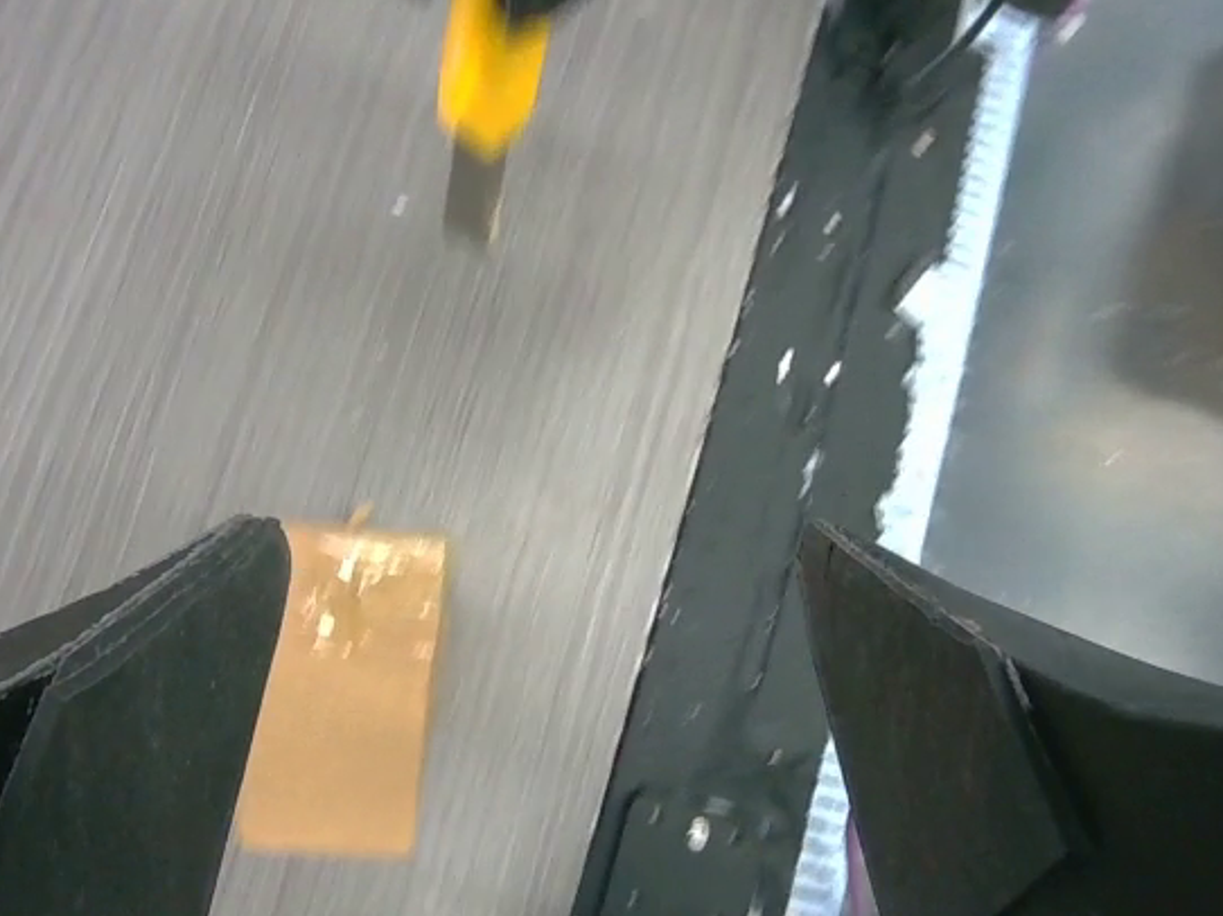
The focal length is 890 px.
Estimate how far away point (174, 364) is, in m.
0.444
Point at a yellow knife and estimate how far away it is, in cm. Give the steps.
Pixel: (493, 64)
Edge pixels: (442, 55), (540, 70)
Span in the image = √((540 - 442)² + (70 - 55)²) = 99 px
Real span ≈ 1.5 cm
Depth = focal length · real span / span in the image = 890 · 1.5 / 99 = 13.5 cm
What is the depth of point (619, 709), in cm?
44.1
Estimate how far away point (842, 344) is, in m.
0.484
